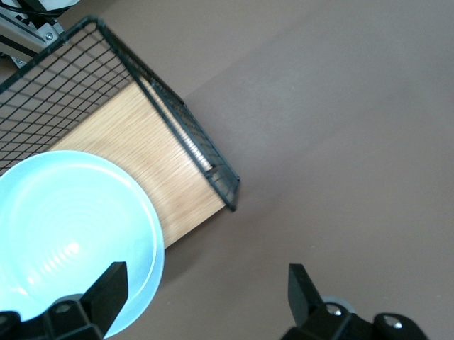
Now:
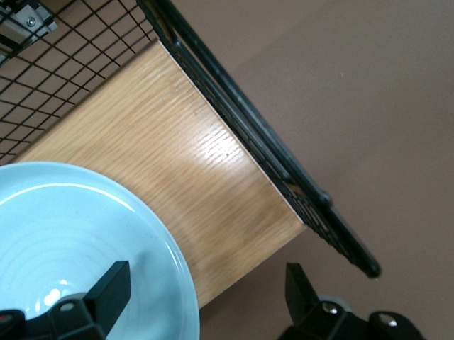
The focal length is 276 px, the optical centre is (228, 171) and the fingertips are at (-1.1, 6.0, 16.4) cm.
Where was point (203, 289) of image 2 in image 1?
[169, 235]
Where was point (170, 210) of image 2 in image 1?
[149, 183]
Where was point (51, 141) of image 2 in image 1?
[72, 137]
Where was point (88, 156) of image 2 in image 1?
[97, 147]
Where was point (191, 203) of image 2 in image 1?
[162, 180]
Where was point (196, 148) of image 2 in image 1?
[166, 145]
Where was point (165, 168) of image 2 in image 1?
[147, 156]
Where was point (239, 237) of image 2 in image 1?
[192, 202]
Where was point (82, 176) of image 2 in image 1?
[93, 160]
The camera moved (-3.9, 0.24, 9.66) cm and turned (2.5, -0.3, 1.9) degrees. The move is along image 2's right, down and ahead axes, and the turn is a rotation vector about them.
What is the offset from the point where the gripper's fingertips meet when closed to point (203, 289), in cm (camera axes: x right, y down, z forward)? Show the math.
In image 1: (169, 235)
Lens distortion: small
Without the rotation = (169, 235) rotated by (-2.5, 0.3, -1.9) degrees = (172, 250)
Parallax in y = 250 − 289 = -39 px
Pixels from centre = 250 − 171 = 79 px
Depth = (focal length × move down − pixels from centre × move ahead) ÷ parallax = (276 × 0.24 − 79 × 9.66) ÷ (-39) = (66.24 − 763.14) ÷ (-39) = -696.9 ÷ (-39) = 17.9 cm
Right of the camera = (x − centre x) × depth ÷ focal length = (203 − 228) × 17.9 ÷ 276 = -1.6 cm
Down from the camera = (y − centre y) × depth ÷ focal length = (289 − 171) × 17.9 ÷ 276 = 7.7 cm
Offset = (right, down, depth) − fingertips = (-1.6, 7.7, 17.9) − (-1.1, 6.0, 16.4) = (-0.5, 1.7, 1.5) cm
Between the fingers? no
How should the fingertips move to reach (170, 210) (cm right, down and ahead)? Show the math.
In image 1: (149, 183)
Lens distortion: small
Without the rotation = (149, 183) rotated by (-2.5, 0.3, -1.9) degrees = (151, 198)
Parallax in x = 151 − 170 = -19 px
Pixels from centre = 151 − 228 = -77 px
Depth = (focal length × move right − pixels from centre × move ahead) ÷ parallax = (276 × (-3.9) − (-77) × 9.66) ÷ (-19) = (-1076.4 − (-743.82)) ÷ (-19) = -332.58 ÷ (-19) = 17.5 cm
Right of the camera = (x − centre x) × depth ÷ focal length = (170 − 228) × 17.5 ÷ 276 = -3.7 cm
Down from the camera = (y − centre y) × depth ÷ focal length = (210 − 171) × 17.5 ÷ 276 = 2.5 cm
Offset = (right, down, depth) − fingertips = (-3.7, 2.5, 17.5) − (-1.1, 6.0, 16.4) = (-2.6, -3.5, 1.1) cm
Between the fingers? no
